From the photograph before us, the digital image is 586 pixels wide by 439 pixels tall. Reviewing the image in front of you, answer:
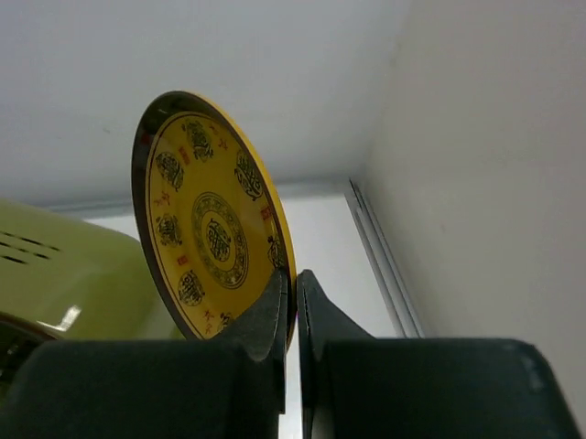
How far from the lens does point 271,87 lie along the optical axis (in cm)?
60.5

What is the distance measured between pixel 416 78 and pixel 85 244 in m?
0.502

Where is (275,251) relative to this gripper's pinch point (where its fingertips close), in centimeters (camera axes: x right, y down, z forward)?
(-0.8, -1.0, 0.9)

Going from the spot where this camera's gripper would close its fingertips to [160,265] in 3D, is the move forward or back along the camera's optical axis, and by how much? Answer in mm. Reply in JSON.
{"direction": "forward", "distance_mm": 73}

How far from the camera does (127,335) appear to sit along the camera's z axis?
29.0 centimetres

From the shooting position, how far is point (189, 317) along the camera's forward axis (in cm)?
21.3

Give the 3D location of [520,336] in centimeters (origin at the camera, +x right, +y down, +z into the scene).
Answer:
(26.1, 13.3, 42.2)

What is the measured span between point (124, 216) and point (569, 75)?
0.678 meters

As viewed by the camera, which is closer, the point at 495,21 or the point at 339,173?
the point at 495,21

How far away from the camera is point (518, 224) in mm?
402

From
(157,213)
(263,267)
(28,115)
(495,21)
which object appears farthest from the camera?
(28,115)

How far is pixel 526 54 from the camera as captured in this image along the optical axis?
362mm

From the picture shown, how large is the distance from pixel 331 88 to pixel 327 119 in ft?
0.218

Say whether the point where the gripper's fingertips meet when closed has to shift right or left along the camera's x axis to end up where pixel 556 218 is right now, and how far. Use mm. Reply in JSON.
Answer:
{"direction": "right", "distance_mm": 259}

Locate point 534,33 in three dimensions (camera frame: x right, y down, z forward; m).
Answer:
(0.230, -0.187, 0.350)

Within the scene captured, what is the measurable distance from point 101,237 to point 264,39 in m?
0.388

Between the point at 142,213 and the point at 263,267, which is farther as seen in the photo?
the point at 142,213

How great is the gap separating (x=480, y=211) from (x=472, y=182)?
0.128 ft

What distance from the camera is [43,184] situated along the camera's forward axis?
25.74 inches

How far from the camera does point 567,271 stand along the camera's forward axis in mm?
352

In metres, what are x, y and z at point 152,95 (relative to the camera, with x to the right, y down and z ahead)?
(-0.234, -0.204, 0.568)

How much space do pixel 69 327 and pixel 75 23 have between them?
16.45 inches

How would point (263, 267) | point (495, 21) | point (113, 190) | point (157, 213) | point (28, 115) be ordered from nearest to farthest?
point (263, 267), point (157, 213), point (495, 21), point (28, 115), point (113, 190)

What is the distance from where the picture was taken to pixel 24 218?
0.302m

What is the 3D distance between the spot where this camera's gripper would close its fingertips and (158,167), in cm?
11.0

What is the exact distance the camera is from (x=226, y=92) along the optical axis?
0.595m
